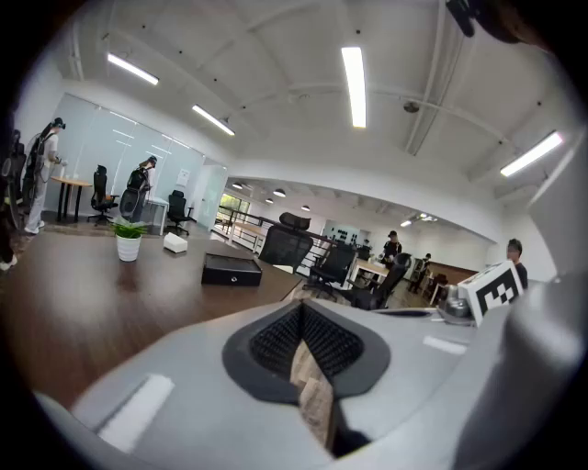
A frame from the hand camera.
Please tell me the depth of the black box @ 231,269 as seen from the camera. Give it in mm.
~513 millimeters

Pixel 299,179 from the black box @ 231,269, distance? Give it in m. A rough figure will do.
~3.12 meters

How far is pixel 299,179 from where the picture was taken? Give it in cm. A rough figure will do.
~324 centimeters

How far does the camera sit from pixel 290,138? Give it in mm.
~3372 millimeters

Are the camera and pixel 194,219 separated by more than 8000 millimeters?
nope

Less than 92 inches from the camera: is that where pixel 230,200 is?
nope

